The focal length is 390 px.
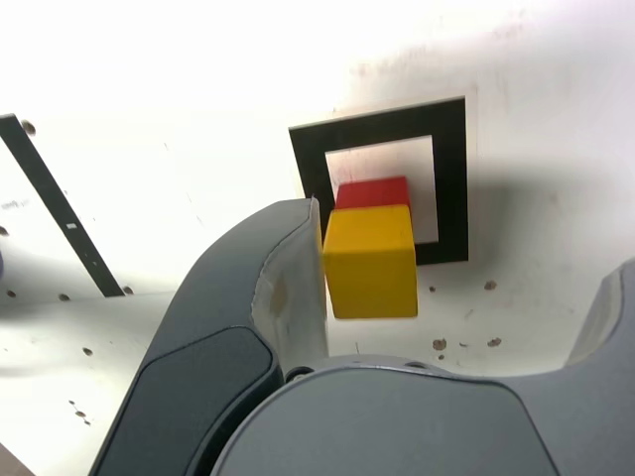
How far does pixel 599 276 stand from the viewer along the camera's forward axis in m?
0.249

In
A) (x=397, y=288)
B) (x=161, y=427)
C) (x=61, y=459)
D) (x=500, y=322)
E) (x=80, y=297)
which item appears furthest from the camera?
(x=61, y=459)

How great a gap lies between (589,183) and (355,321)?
0.178 meters

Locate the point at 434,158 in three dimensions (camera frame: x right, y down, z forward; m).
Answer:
(0.069, -0.046, 0.223)

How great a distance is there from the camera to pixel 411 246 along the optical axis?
0.562 feet

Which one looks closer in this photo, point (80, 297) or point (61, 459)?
point (80, 297)

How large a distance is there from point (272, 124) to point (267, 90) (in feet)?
0.062

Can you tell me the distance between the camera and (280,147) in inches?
9.11

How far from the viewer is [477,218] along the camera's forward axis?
0.239m

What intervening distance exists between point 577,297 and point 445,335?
0.092 meters

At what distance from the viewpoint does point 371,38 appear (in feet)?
0.639

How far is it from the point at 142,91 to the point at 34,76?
0.067m

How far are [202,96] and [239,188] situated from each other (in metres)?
0.059

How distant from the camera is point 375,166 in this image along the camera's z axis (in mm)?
230

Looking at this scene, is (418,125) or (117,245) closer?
(418,125)

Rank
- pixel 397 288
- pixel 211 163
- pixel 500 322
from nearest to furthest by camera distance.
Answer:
pixel 397 288, pixel 211 163, pixel 500 322

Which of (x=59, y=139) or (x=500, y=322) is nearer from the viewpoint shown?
(x=59, y=139)

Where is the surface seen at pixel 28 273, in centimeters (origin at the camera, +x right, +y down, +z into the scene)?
(-23.7, 2.9, 31.8)

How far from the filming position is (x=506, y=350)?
0.294 metres

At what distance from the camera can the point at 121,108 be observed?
0.760ft

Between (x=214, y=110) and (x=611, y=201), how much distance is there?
0.237 meters

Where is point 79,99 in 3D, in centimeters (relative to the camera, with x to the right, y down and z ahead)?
(-14.2, -8.4, 23.2)

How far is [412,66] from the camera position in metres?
0.199
